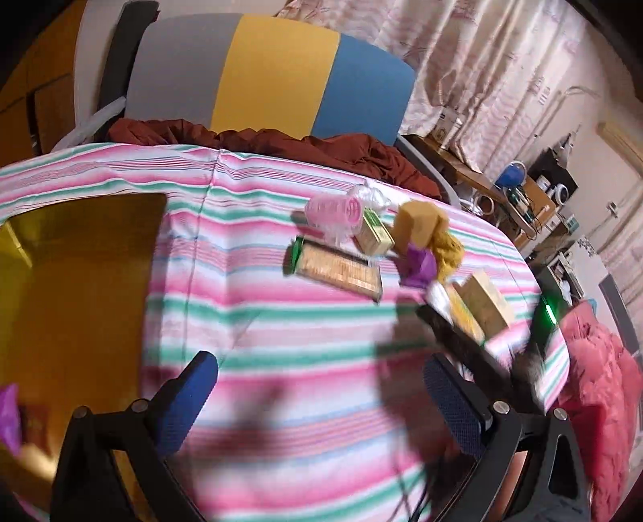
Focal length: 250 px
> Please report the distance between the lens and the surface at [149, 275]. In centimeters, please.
Seen from the camera, the surface at [149, 275] lies at a depth of 14.6 cm.
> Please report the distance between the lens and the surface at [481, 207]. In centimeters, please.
Seen from the camera, the surface at [481, 207] lies at a depth of 112.7 cm.
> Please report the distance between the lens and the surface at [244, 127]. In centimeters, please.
Seen from the camera, the surface at [244, 127] lies at a depth of 75.7 cm.
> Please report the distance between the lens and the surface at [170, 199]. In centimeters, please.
Seen from the camera, the surface at [170, 199] lies at a depth of 25.9 cm.
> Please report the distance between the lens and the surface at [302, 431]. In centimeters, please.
Seen from the camera, the surface at [302, 431] lies at a depth of 16.8 cm.
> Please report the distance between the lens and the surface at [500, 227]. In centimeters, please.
Seen from the camera, the surface at [500, 227] lies at a depth of 169.1 cm.
